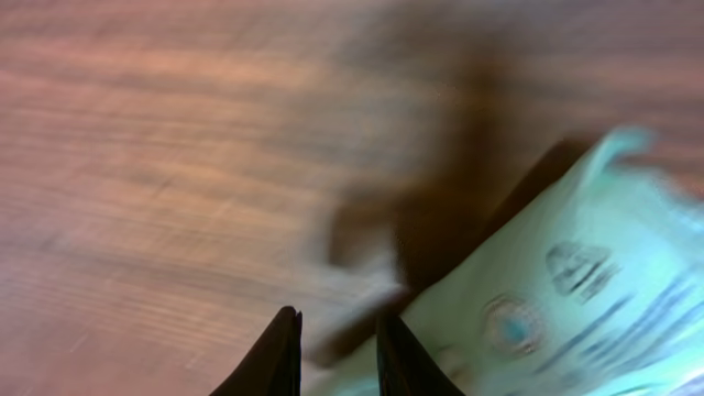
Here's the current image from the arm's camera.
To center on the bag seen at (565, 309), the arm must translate right.
